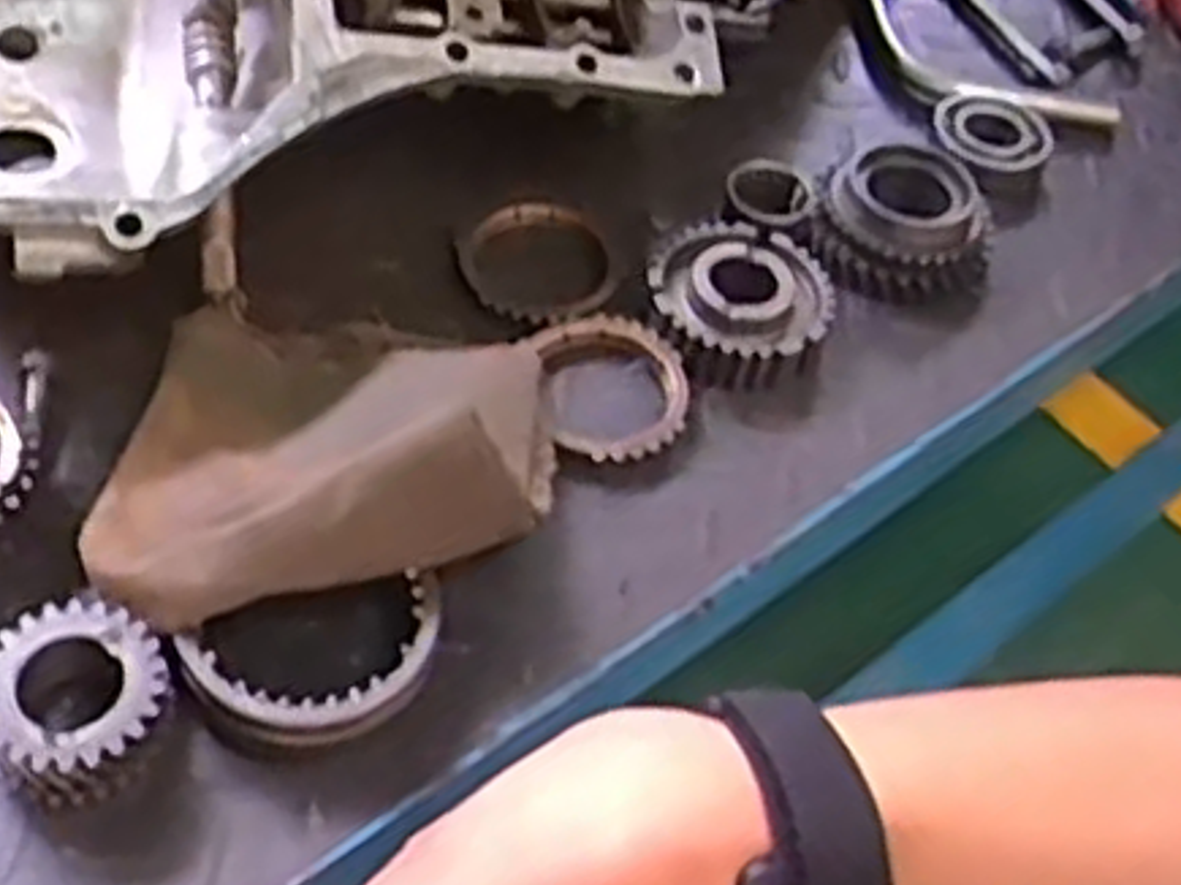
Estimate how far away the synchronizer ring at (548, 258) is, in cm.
59.2
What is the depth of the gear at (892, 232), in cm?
61.7
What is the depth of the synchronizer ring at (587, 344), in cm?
55.2
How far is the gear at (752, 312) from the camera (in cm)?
58.2
